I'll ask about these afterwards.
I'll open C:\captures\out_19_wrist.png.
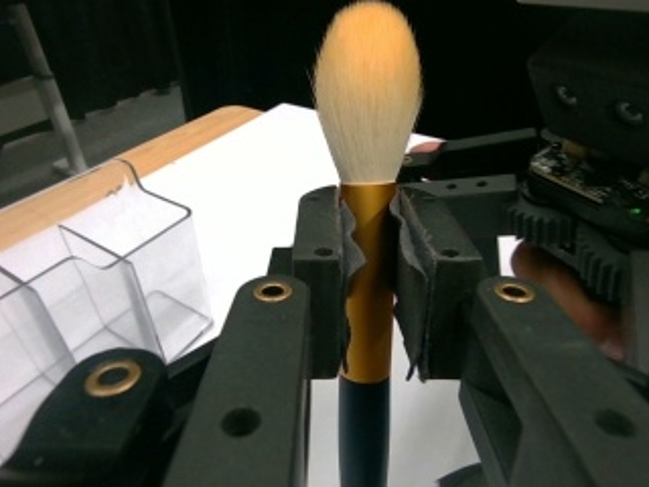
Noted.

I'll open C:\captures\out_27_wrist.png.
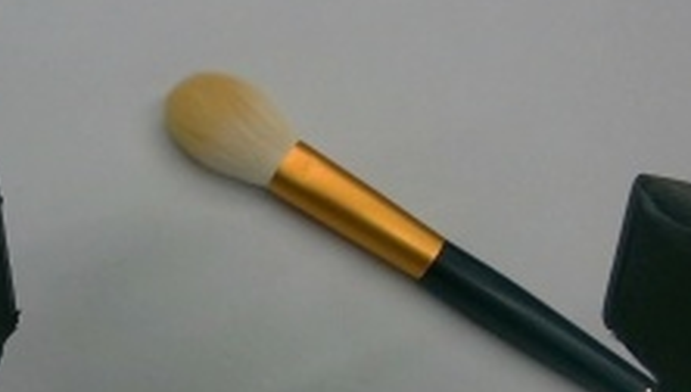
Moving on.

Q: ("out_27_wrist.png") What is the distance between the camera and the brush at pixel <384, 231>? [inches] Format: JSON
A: {"value_in": 7.1}
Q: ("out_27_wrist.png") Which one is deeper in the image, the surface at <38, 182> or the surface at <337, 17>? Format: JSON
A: {"value": "surface at <337, 17>"}
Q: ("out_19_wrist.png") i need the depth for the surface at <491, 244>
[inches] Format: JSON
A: {"value_in": 6.3}
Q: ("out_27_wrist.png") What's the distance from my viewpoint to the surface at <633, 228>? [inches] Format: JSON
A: {"value_in": 3.6}
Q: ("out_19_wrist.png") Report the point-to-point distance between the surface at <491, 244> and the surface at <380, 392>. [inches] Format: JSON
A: {"value_in": 3.3}
